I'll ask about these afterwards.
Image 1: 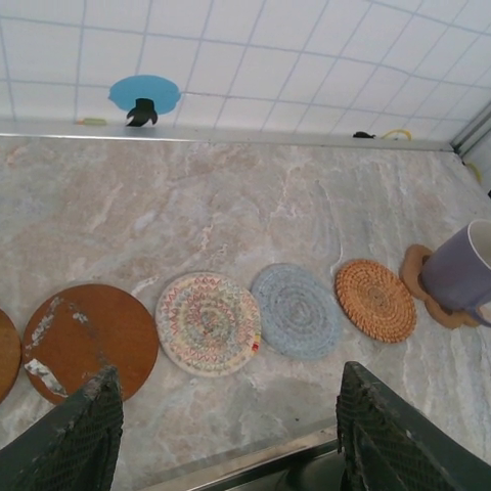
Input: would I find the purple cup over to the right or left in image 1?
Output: right
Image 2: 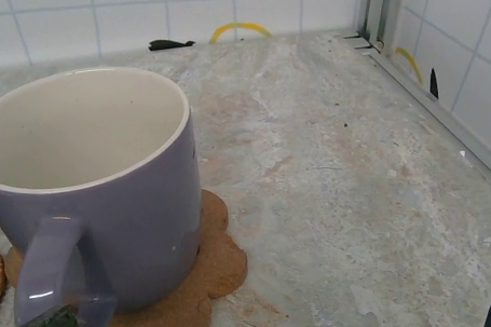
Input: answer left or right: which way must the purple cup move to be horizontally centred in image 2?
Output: right
